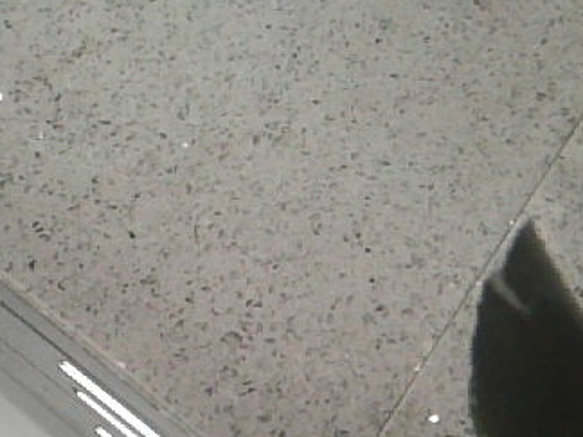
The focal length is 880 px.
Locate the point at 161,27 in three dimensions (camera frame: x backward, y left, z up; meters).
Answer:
(-0.338, 0.050, 0.074)

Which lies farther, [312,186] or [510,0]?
[510,0]

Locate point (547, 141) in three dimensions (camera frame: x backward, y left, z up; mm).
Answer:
(-336, -93, 29)

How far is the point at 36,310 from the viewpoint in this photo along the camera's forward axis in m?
0.296

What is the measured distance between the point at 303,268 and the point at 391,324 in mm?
34

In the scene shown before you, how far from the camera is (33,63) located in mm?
325

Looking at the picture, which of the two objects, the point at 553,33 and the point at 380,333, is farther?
the point at 553,33

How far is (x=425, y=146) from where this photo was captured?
330 mm

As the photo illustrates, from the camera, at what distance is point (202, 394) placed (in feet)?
0.945

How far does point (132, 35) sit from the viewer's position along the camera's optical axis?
0.335 m

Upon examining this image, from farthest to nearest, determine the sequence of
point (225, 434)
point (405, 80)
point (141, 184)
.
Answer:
1. point (405, 80)
2. point (141, 184)
3. point (225, 434)

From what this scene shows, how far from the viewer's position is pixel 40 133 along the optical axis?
12.40 inches

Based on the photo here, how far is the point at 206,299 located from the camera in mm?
300

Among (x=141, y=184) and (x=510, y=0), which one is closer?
(x=141, y=184)

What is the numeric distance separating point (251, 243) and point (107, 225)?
50 millimetres

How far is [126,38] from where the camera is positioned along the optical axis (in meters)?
0.334

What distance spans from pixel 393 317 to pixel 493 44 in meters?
0.119

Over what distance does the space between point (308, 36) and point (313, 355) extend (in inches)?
4.85

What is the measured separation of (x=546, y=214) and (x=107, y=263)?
0.154m

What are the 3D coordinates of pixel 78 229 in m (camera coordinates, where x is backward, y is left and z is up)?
(-0.303, 0.074, -0.004)

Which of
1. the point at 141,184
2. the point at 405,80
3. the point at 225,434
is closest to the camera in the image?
the point at 225,434

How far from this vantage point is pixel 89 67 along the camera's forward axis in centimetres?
32.7

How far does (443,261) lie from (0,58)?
0.178 meters
